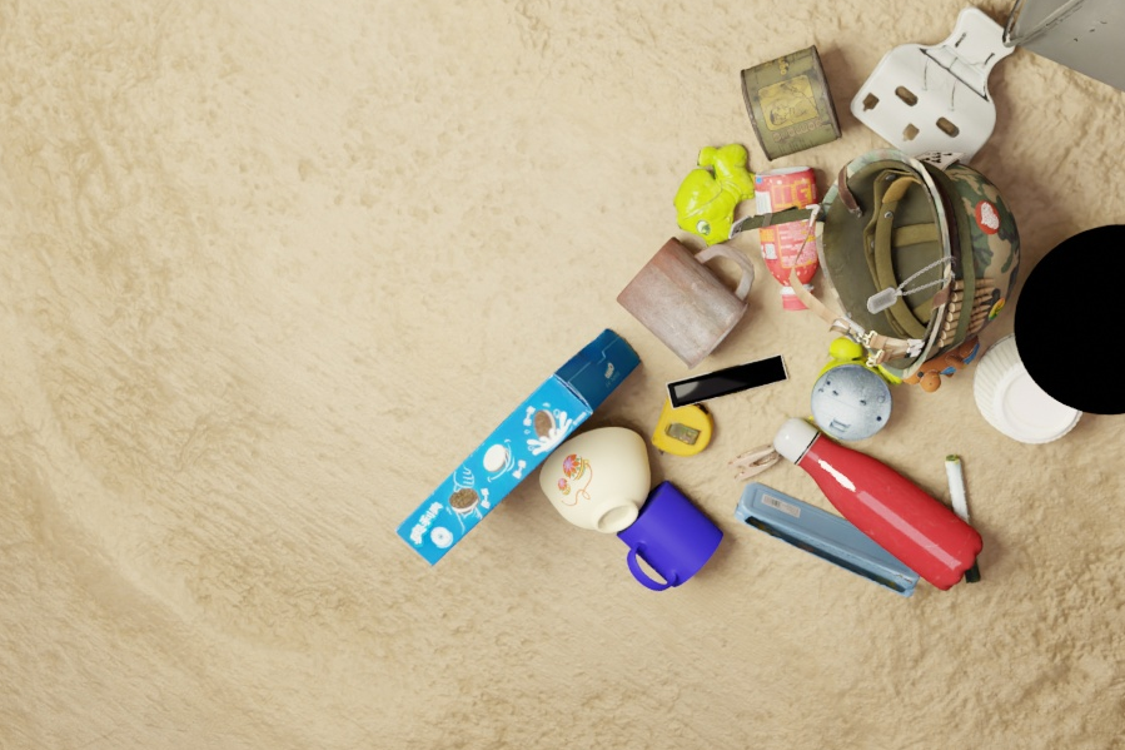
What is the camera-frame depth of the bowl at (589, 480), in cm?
119.4
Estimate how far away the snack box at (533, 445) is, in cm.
115.3
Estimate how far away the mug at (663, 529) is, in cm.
121.9
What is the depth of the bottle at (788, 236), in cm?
113.0
